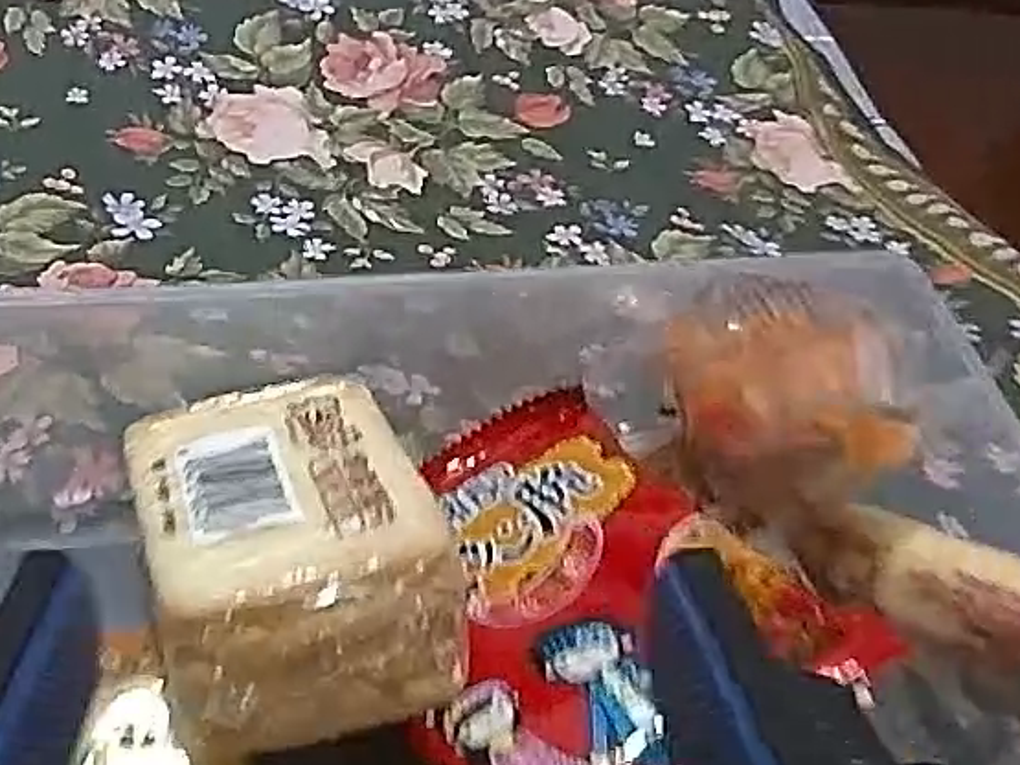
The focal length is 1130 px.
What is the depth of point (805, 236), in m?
0.486
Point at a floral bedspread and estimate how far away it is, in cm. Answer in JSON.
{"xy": [190, 54], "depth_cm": 50.6}
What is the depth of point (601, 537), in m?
0.228
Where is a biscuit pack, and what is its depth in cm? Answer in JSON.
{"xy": [285, 567], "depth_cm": 18.8}
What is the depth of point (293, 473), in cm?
21.1
